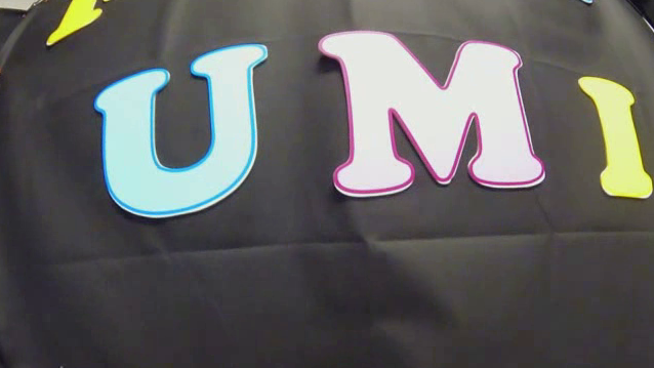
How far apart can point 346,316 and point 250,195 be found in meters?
0.245

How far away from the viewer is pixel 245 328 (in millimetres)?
449

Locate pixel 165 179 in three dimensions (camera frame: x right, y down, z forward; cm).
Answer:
(-24.7, -2.1, 48.2)

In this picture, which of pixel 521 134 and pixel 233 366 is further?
pixel 521 134

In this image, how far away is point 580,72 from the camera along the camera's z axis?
0.490 metres

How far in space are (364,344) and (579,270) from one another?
40.2cm

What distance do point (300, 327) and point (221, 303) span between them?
127 mm

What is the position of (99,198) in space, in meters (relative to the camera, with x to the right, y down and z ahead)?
(-0.384, -0.002, 0.482)

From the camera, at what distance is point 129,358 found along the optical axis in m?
0.444

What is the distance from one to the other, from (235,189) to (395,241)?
0.245 metres

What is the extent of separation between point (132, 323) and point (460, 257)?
1.800 feet

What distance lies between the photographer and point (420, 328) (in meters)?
0.439

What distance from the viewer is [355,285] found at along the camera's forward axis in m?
0.453

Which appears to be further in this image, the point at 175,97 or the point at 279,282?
the point at 175,97

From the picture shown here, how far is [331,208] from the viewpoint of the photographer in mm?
470

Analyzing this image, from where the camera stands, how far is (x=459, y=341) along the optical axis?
1.416ft

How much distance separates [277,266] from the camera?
46.1 centimetres

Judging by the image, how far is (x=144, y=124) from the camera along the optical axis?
494mm

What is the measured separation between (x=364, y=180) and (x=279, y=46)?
291 mm

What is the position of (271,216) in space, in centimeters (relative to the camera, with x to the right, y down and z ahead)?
(-7.9, 5.1, 47.1)
